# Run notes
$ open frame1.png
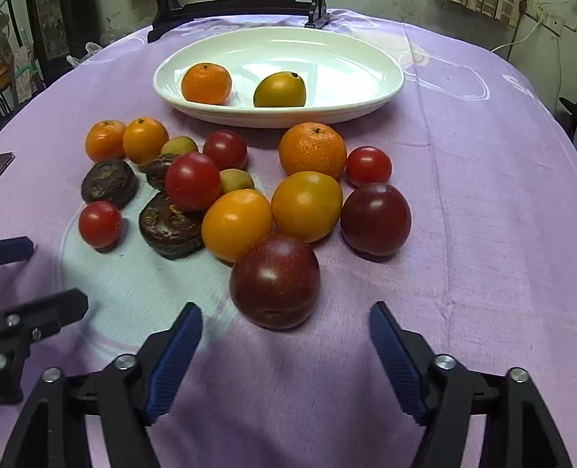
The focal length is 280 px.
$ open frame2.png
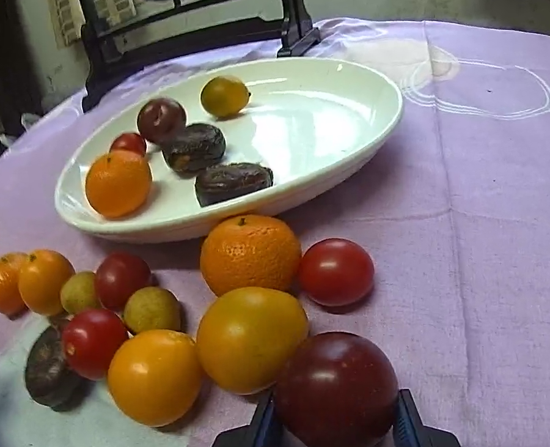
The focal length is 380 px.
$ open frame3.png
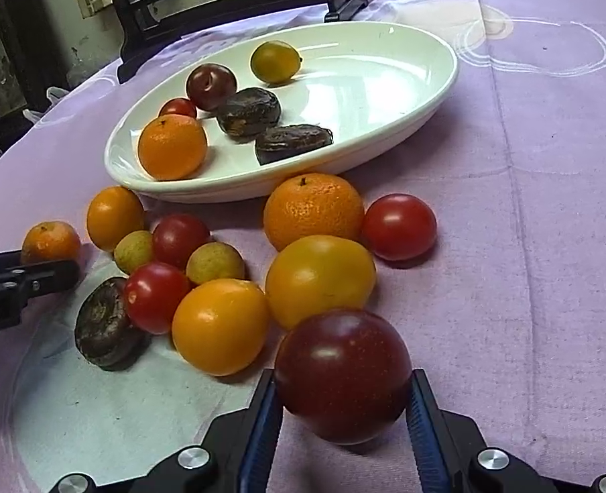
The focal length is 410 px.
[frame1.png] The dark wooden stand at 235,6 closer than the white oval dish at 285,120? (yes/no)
no
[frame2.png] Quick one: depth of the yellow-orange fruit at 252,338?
12cm
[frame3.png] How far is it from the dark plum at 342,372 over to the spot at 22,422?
18cm
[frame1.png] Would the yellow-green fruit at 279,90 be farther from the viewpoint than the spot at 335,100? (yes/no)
no
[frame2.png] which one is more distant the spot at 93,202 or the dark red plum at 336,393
the spot at 93,202
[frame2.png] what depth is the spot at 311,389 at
10cm
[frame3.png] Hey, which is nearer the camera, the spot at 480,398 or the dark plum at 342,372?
the dark plum at 342,372
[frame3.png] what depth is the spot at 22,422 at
16cm
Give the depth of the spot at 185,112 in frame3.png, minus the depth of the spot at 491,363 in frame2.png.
18cm
